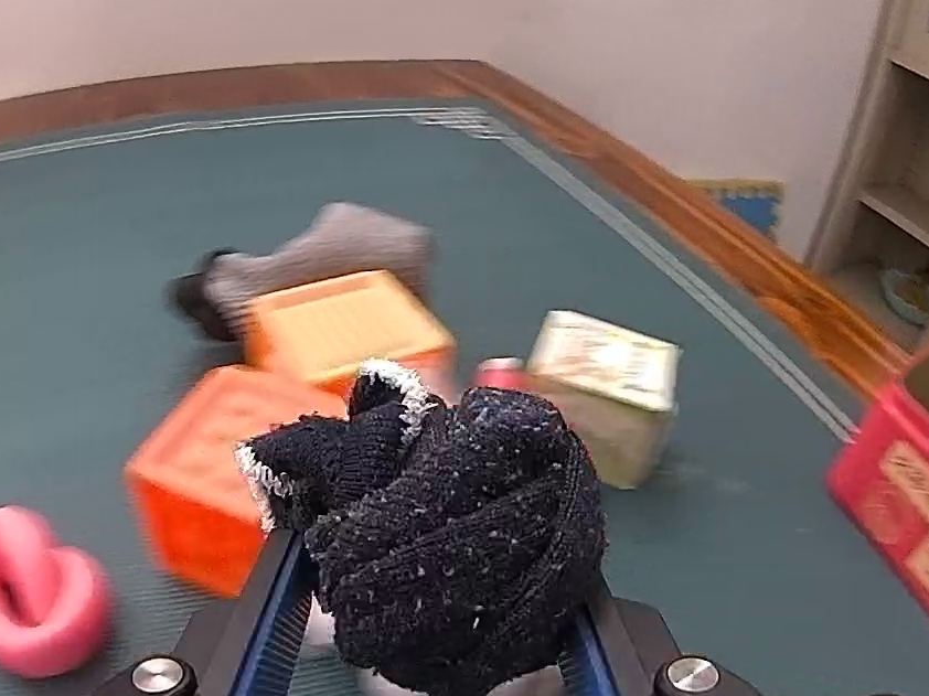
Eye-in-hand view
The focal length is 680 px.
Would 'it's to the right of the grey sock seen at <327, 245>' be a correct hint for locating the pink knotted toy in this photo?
no
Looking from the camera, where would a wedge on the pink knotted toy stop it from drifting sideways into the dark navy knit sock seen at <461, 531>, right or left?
right
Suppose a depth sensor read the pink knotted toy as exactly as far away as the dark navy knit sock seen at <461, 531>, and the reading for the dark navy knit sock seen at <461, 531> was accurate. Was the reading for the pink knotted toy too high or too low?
too low
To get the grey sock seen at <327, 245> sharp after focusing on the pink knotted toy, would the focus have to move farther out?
yes
